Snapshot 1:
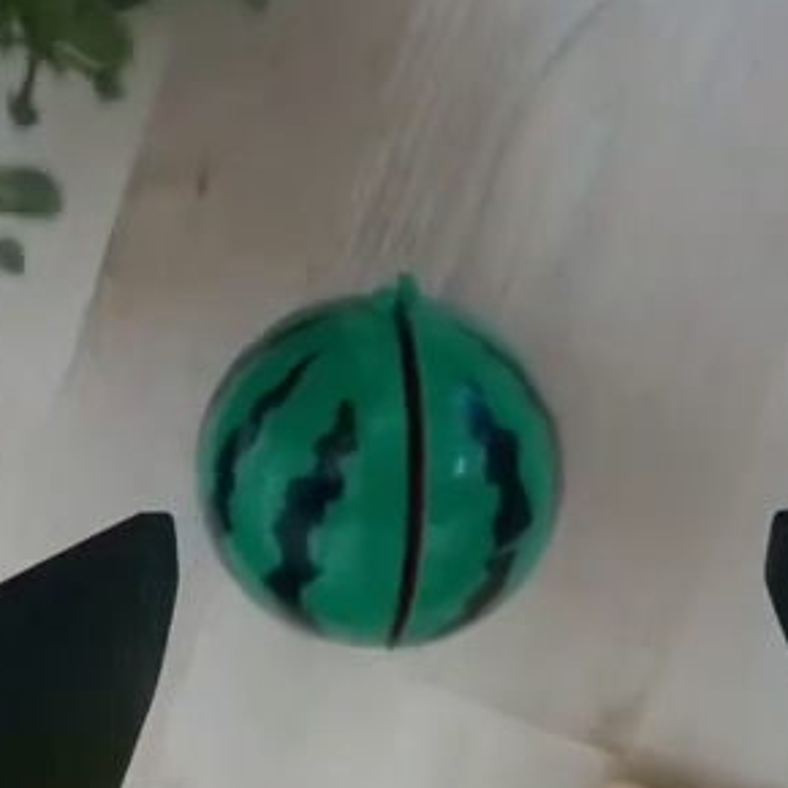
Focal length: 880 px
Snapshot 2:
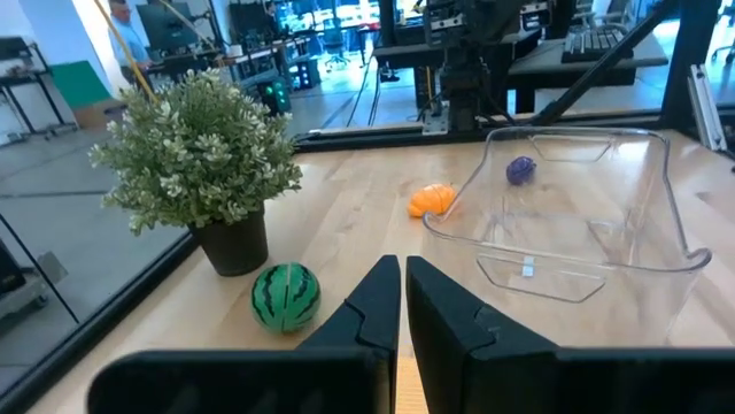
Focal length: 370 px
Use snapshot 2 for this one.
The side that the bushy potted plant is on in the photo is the left.
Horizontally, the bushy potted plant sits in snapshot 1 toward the left.
